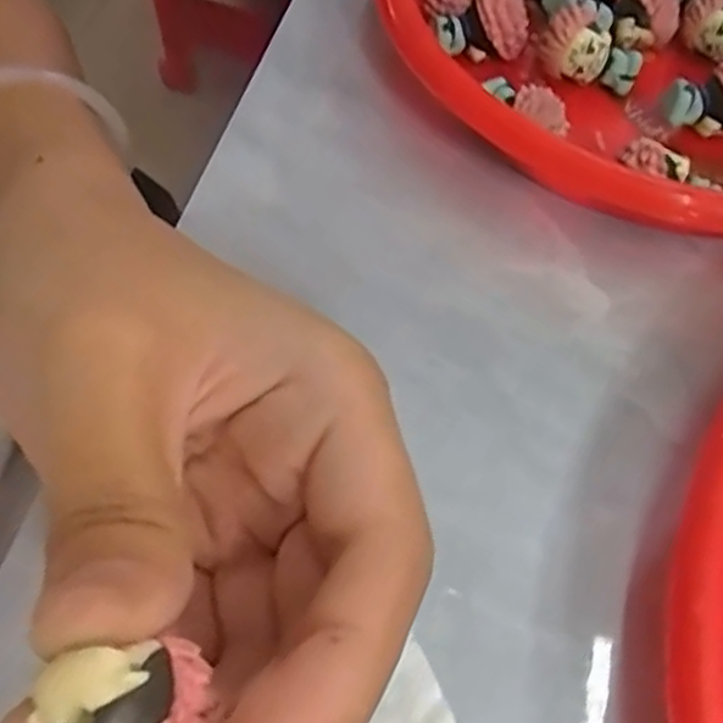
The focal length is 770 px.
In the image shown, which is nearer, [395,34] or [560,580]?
[560,580]

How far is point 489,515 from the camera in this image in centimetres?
17.0

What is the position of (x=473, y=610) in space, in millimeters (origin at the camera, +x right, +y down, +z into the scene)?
(24, 53, 160)

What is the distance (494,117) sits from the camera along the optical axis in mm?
197

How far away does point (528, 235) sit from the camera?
8.28 inches

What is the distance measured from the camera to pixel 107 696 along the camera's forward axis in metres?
0.094

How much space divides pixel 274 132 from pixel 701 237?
0.415 ft

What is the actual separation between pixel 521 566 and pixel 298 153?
0.448 ft

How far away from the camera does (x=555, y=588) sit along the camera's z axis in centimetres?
15.9

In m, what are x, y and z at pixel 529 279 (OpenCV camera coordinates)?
(0.045, -0.022, 0.203)

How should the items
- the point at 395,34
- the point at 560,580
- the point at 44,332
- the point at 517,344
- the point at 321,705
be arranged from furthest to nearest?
the point at 395,34 → the point at 517,344 → the point at 560,580 → the point at 44,332 → the point at 321,705

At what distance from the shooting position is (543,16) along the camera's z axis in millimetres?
244

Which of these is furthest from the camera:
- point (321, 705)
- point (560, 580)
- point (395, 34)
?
point (395, 34)

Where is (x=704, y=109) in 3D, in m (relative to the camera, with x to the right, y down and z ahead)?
(0.096, -0.071, 0.209)

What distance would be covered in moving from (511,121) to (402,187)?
0.040 metres

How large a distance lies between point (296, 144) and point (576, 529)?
0.138 metres

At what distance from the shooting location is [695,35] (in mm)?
227

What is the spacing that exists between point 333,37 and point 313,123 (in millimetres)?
36

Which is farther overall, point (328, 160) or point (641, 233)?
point (328, 160)

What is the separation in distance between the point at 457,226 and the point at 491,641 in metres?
0.112

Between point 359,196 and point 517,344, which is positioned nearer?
point 517,344

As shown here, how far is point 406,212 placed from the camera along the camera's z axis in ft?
0.717

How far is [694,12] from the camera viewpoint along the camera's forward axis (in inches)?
8.84
